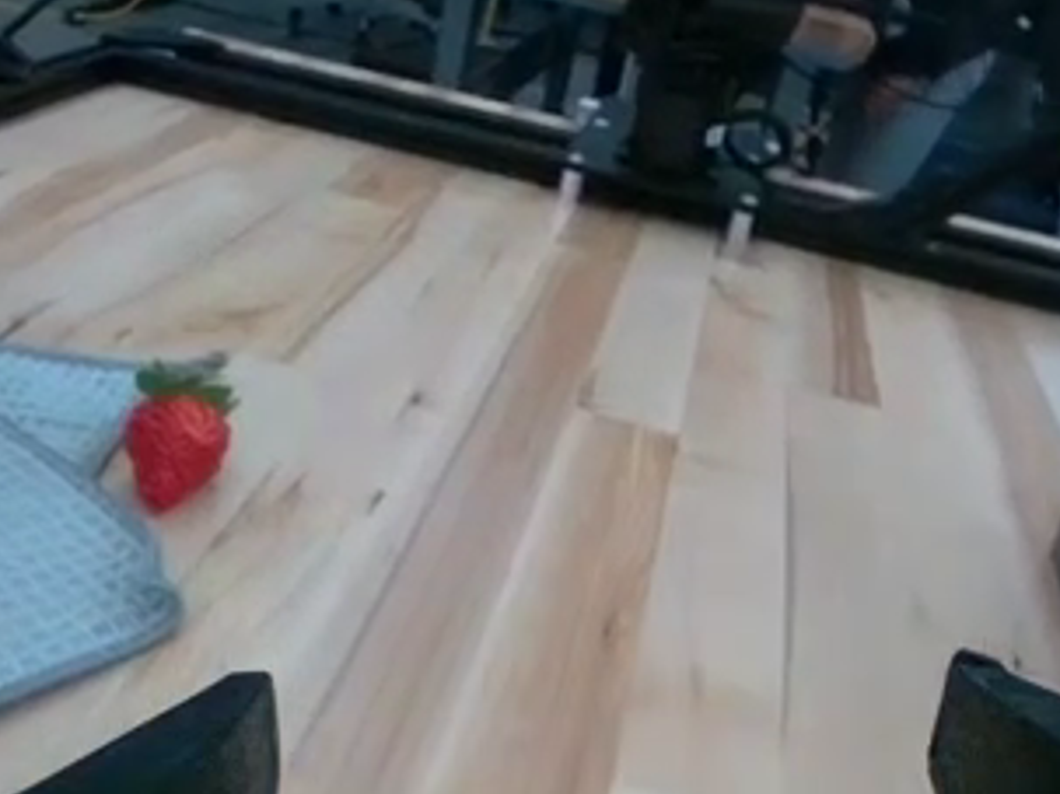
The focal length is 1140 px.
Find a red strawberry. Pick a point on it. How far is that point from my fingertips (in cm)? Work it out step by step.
Where the fingertips would meet: at (599, 716), depth ≈ 11.0 cm
Red strawberry: at (176, 424), depth ≈ 36.2 cm
Forward = object depth - fingertip depth = 36.2 - 11.0 = 25.2 cm
Right of the fingertips ≈ -11.2 cm
Down from the fingertips ≈ -4.9 cm
Total distance = √(forward² + right² + down²) = √(25.2² + (-11.2)² + (-4.9)²) = 28.0 cm
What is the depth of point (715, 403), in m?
0.507
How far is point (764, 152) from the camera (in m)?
0.724
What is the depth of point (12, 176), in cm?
57.8
